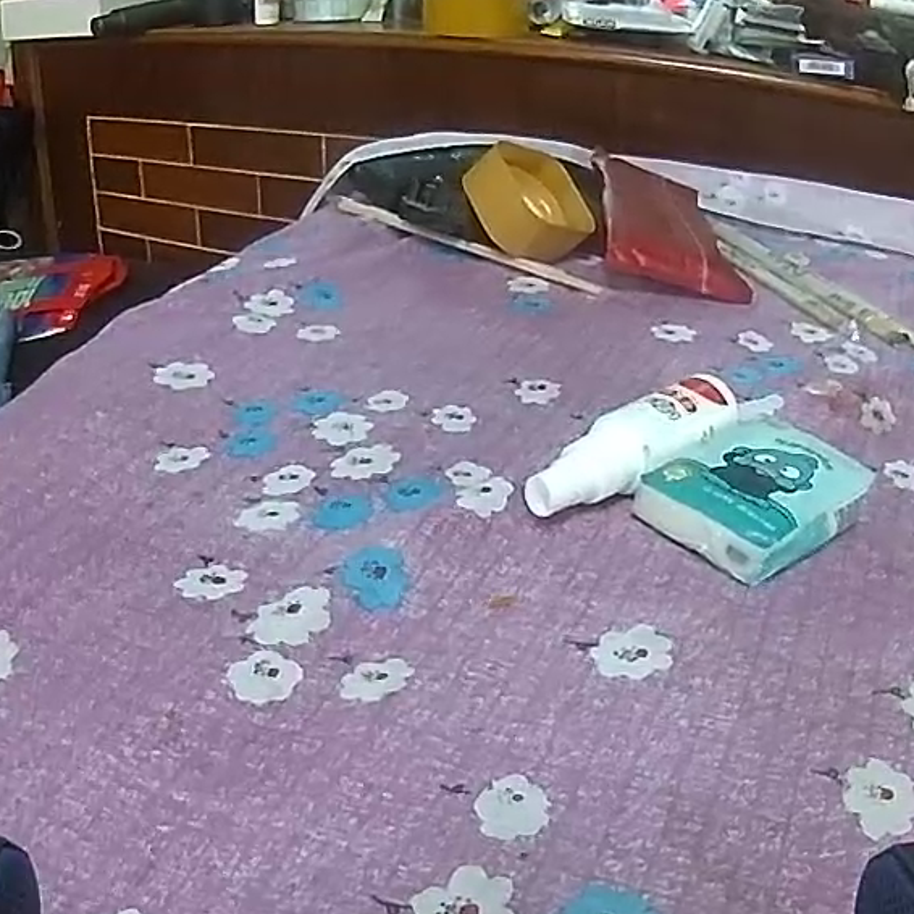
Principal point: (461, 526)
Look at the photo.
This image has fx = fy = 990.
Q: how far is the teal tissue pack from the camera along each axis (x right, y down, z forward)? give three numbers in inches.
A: 4.0, -0.8, 12.3
